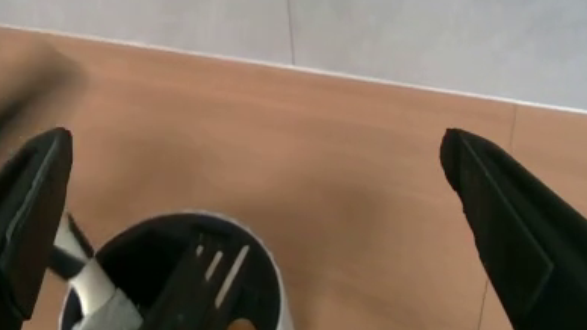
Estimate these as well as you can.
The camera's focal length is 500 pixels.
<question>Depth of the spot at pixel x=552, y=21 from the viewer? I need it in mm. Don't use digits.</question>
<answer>six hundred twenty-five millimetres</answer>
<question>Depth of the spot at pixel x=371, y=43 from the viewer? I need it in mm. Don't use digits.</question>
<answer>seven hundred twenty-five millimetres</answer>
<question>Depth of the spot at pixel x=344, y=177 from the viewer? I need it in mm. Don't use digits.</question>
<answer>six hundred fifty-three millimetres</answer>
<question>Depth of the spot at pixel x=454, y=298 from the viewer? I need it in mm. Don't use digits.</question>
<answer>five hundred thirty-three millimetres</answer>
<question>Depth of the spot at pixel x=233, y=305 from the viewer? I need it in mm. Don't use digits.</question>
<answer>three hundred fifteen millimetres</answer>
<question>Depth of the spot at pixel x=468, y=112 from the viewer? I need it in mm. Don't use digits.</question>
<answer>seven hundred fourteen millimetres</answer>
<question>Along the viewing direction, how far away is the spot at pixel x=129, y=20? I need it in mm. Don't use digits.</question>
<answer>eight hundred fifty-nine millimetres</answer>
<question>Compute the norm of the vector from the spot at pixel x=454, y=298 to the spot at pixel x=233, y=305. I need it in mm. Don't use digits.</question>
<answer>two hundred ninety-nine millimetres</answer>
